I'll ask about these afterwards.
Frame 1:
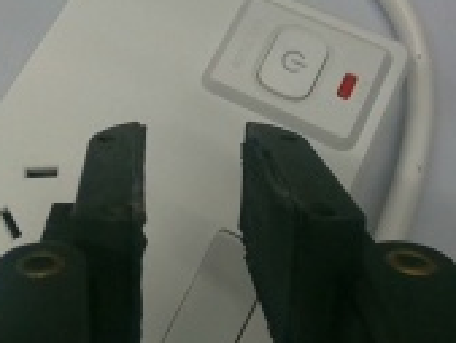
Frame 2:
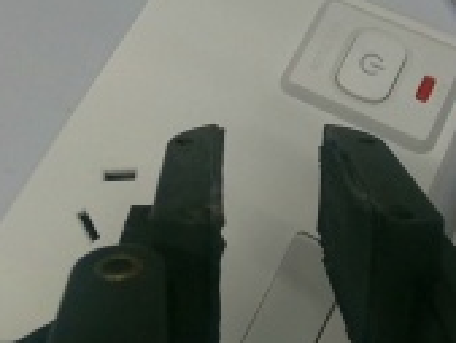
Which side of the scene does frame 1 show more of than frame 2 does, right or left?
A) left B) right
B
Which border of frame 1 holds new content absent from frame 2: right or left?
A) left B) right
B
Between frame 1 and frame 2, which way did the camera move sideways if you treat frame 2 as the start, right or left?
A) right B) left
A
